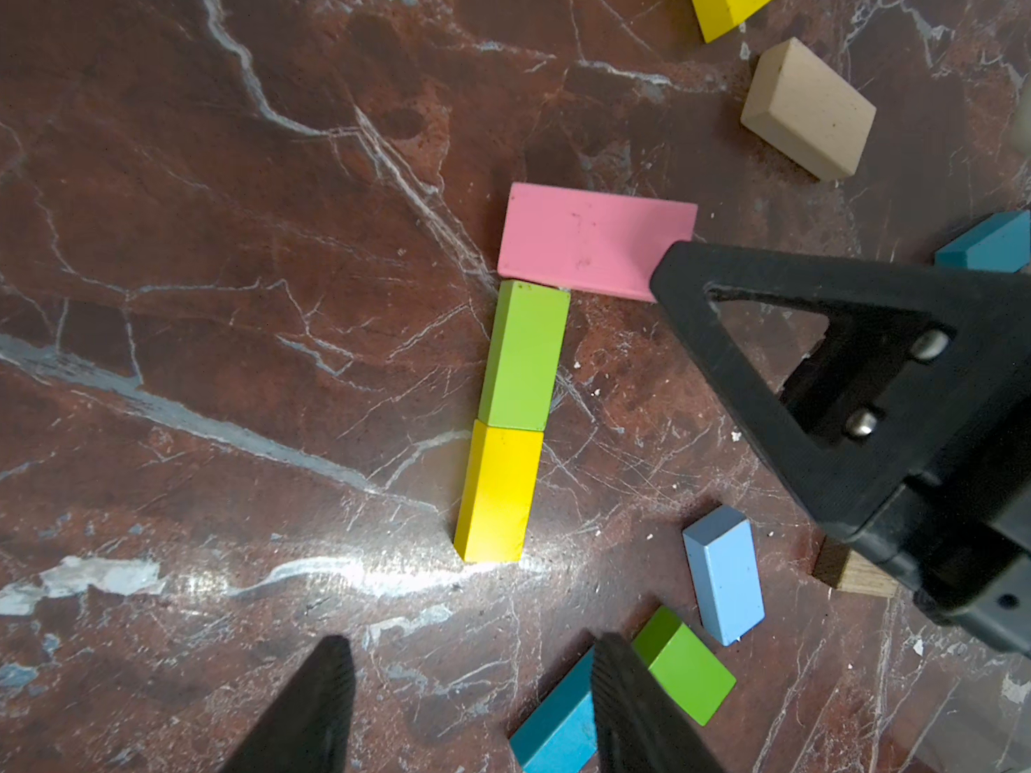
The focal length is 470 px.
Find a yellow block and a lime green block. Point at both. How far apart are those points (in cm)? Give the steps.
Yellow block: pixel (500, 490), depth ~ 17.8 cm
Lime green block: pixel (525, 354), depth ~ 17.1 cm
Difference in the image plane ~ 4.8 cm
Depth difference = 17.8 - 17.1 = 0.7 cm
Total distance = sqrt(difference in the image plane**2 + depth difference**2) = sqrt(4.8**2 + 0.7**2) = 4.9 cm
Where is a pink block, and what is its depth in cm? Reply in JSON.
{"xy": [593, 237], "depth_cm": 15.4}
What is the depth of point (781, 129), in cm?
19.6
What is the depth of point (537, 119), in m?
0.170
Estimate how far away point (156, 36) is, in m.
0.129
